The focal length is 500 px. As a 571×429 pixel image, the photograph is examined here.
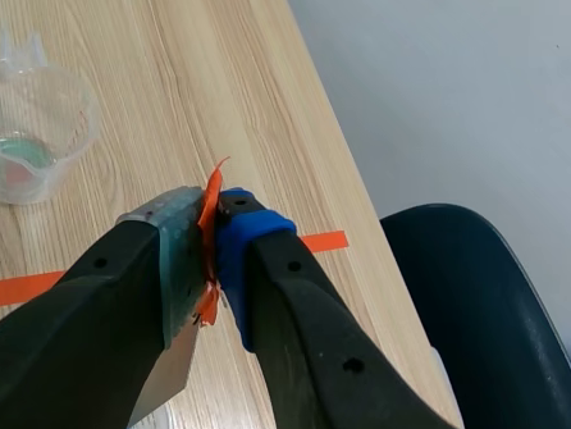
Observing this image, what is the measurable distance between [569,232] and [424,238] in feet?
2.902

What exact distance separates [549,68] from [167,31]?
75.1 cm

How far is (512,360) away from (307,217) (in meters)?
0.278

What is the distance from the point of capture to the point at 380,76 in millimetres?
1051

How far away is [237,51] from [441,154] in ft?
2.376

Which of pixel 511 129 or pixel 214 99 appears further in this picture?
pixel 511 129

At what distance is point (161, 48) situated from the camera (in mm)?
546

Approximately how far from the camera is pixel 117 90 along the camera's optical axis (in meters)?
0.493

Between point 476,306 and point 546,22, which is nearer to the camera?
point 476,306

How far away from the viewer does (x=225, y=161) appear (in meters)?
0.530

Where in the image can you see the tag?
[210,208]

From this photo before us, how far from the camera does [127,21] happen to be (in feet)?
1.756

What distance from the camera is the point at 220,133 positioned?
543 millimetres

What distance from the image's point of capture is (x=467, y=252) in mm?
605

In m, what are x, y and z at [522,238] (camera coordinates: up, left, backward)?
(-0.065, -0.637, -1.377)

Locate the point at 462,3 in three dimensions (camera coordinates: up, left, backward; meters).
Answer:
(0.376, -0.315, -0.889)

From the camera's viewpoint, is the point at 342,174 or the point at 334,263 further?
the point at 342,174

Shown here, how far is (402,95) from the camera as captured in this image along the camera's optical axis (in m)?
1.079
